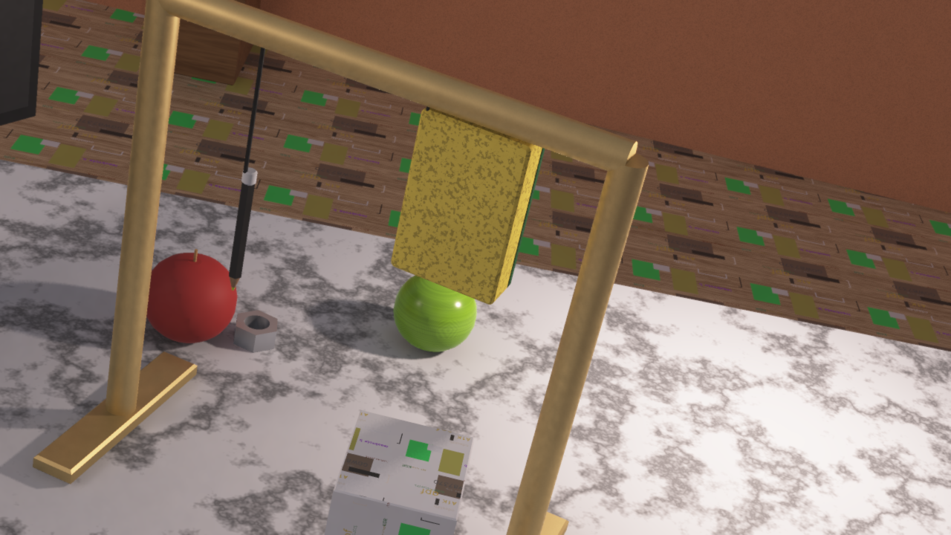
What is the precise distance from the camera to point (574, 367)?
0.887 m

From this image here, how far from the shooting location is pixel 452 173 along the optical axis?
873 millimetres

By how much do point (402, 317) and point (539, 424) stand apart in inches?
11.76

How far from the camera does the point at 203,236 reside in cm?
130.2

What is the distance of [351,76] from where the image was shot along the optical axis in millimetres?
864

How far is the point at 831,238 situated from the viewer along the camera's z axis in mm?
3411

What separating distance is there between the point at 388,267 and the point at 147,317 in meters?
0.256

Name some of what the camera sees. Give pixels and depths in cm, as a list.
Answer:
- sponge (465,206): 87.8 cm
- pencil (242,226): 94.7 cm

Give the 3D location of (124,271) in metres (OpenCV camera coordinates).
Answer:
(-0.234, 0.003, 0.986)

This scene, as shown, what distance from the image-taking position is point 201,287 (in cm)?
112.0

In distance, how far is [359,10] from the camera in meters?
3.633

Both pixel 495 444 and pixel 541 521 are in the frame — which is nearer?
pixel 541 521

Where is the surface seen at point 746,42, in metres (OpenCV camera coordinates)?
(0.649, -0.538, 3.545)

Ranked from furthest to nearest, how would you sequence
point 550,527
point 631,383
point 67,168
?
point 67,168 → point 631,383 → point 550,527

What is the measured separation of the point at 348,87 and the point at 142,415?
8.506 feet

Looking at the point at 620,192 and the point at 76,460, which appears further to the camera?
the point at 76,460

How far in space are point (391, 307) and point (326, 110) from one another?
2.237 metres

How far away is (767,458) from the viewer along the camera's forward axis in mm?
1183
